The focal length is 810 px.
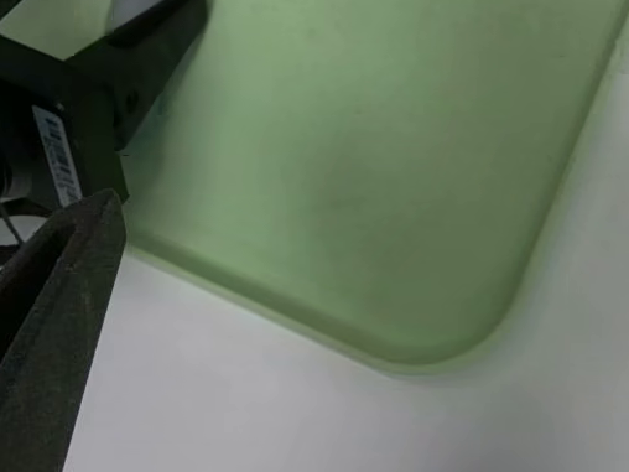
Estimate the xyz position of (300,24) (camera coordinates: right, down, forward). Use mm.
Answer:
(-4, -73, 278)

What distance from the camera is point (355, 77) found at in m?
0.268

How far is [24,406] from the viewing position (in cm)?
8.7

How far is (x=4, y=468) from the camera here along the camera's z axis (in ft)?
0.267

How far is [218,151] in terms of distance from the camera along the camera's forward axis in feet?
0.926

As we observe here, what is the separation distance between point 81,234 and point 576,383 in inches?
6.56

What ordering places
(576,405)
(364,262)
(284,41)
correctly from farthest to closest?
(284,41) → (364,262) → (576,405)

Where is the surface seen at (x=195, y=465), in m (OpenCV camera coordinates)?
(-0.039, 0.076, 0.269)

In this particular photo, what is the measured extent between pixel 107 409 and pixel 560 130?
0.179 m

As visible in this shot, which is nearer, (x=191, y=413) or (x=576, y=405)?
(x=576, y=405)

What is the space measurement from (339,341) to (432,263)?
0.038 m

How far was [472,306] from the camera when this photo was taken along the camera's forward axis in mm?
243

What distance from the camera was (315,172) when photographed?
268 millimetres

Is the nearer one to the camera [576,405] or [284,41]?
[576,405]

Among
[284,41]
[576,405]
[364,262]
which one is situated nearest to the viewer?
[576,405]

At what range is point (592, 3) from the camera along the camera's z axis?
0.243 metres

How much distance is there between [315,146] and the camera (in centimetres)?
26.9

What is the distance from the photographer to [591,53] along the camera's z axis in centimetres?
24.1

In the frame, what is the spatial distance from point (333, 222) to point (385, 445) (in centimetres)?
7.3

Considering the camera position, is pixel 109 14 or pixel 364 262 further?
pixel 109 14

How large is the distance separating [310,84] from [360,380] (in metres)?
0.100

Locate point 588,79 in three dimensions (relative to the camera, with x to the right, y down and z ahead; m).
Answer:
(0.083, -0.047, 0.240)

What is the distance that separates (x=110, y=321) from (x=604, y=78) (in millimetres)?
185
